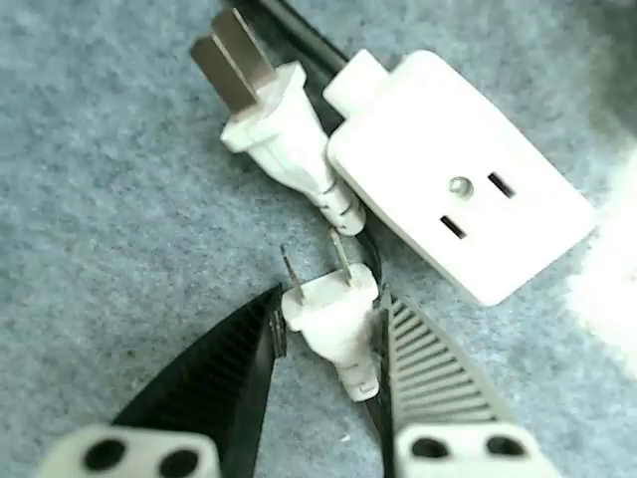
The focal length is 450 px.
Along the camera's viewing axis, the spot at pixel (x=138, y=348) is 16 centimeters out.
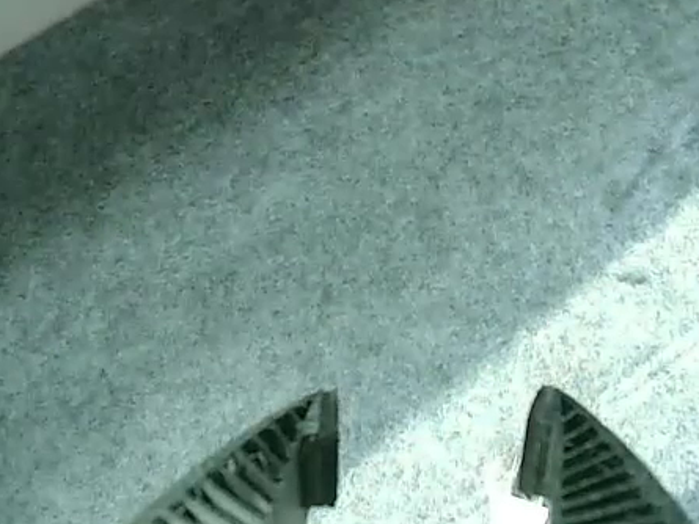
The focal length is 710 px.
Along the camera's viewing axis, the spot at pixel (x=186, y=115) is 34 centimeters out.
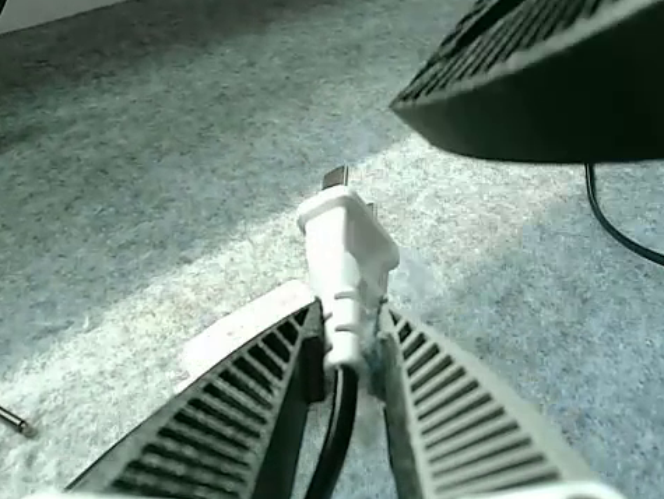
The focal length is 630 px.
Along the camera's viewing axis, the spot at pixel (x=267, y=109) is 37 centimeters out.
